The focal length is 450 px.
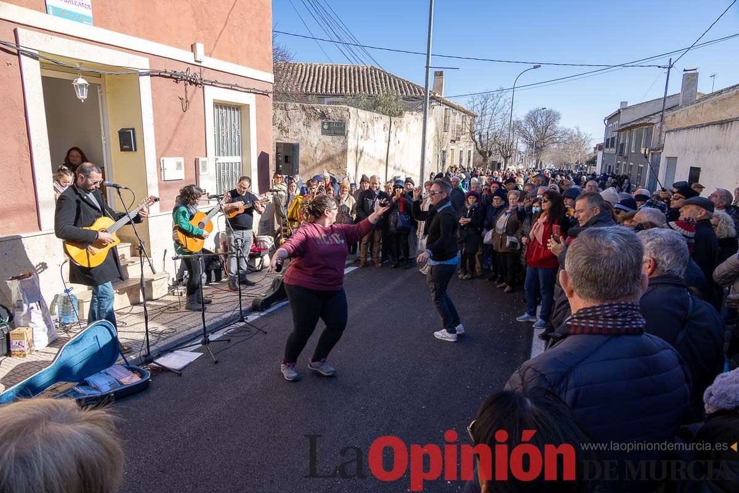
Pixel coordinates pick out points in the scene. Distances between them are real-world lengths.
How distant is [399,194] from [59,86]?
6.38 m

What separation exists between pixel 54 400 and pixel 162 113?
7025 mm

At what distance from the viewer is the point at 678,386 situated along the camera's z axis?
5.47 feet

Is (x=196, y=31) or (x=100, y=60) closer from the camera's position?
(x=100, y=60)

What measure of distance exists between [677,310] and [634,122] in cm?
3436

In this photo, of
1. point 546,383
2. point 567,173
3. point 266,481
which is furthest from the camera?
point 567,173

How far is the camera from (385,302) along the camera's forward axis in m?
7.00

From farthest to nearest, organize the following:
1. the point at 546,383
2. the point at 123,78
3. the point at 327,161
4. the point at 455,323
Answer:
the point at 327,161 → the point at 123,78 → the point at 455,323 → the point at 546,383

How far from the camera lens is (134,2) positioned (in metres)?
6.50

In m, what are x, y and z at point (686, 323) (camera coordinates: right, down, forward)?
(1.68, 0.41, 2.40)

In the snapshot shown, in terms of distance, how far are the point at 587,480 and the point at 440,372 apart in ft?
11.6

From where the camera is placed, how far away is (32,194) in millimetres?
5438

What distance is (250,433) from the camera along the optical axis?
140 inches

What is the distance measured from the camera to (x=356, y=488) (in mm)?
2990

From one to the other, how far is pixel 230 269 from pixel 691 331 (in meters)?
6.77

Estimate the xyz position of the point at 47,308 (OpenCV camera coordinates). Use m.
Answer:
(-3.75, 0.72, 5.26)

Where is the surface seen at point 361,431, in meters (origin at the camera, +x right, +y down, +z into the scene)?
(-0.07, 1.48, 3.60)

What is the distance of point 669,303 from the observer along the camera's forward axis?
7.88 ft

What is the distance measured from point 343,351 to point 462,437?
194 centimetres

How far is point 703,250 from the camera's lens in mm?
4465

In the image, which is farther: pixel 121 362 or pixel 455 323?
pixel 455 323

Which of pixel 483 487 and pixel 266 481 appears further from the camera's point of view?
pixel 266 481

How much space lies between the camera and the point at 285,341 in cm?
544
